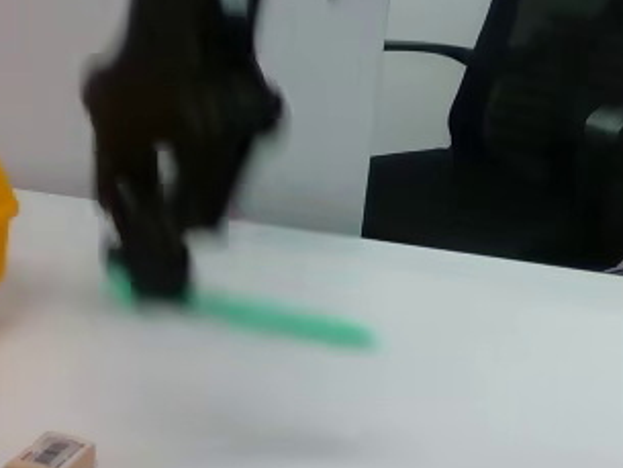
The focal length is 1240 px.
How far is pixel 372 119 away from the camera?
0.87 meters

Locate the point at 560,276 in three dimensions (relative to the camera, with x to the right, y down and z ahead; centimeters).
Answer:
(16.0, 2.8, 79.9)

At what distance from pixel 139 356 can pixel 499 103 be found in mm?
1832

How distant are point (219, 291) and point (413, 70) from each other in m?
2.08

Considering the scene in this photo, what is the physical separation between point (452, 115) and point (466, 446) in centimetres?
192.0

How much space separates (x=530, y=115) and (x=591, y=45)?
0.17 m

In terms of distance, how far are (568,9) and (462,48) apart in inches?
8.58

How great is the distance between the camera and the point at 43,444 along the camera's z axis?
479mm

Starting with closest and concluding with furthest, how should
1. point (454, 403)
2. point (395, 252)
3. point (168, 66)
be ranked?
point (168, 66) < point (454, 403) < point (395, 252)

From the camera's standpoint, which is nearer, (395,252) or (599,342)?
(599,342)

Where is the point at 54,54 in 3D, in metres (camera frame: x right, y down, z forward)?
(-0.178, -0.125, 0.864)

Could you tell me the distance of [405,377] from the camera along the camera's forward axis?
0.61 metres

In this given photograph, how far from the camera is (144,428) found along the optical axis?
1.744 feet

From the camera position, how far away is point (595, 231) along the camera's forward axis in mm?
1977

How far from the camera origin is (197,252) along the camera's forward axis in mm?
766

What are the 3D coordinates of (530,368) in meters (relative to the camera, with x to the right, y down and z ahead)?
(0.112, 0.069, 0.640)

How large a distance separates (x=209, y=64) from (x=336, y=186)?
47.2 centimetres

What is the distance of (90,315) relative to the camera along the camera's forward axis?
647 mm

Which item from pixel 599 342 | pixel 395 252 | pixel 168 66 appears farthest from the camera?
pixel 395 252

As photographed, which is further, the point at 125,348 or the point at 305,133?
the point at 305,133

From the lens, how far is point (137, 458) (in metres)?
0.51

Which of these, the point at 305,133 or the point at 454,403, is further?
the point at 305,133

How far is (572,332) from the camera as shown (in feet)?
2.29
